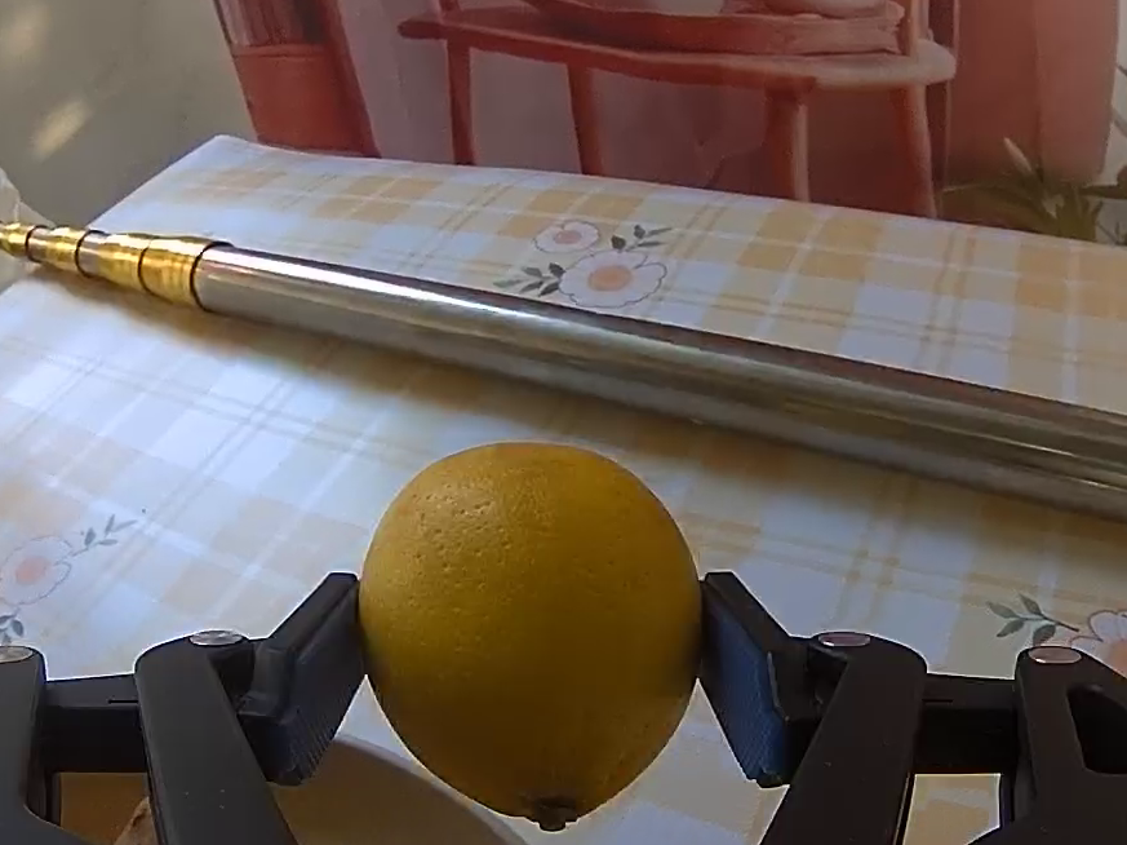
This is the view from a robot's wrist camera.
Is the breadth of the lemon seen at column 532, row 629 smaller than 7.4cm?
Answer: Yes
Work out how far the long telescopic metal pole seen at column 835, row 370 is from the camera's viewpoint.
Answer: 25.9cm
